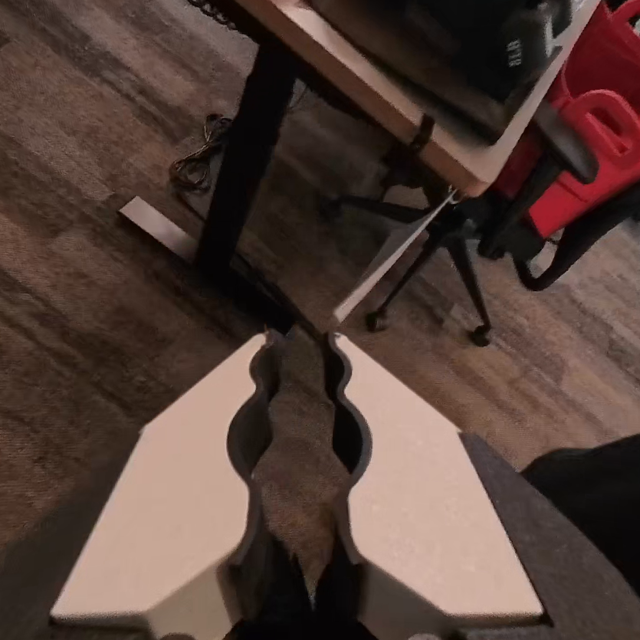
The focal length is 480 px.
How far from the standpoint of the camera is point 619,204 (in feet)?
3.562

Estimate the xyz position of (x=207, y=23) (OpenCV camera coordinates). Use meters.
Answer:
(-0.395, -0.998, 1.819)

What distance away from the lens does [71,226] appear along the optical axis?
4.185 ft

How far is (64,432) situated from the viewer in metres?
1.035

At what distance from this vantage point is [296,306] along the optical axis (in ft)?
4.700

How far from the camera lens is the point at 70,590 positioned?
6.0cm

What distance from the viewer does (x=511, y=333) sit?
1.732 meters

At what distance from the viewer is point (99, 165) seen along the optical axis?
1.392 m

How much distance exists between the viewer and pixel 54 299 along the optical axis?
1.170m

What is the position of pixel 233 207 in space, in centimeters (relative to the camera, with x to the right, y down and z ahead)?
(-19.5, -23.7, 110.4)

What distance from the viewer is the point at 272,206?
156.7 centimetres

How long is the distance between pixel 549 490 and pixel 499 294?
5.030 feet

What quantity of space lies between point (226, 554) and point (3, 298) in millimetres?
1293

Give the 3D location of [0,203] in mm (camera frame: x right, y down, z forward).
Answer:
(-807, -279, 1231)
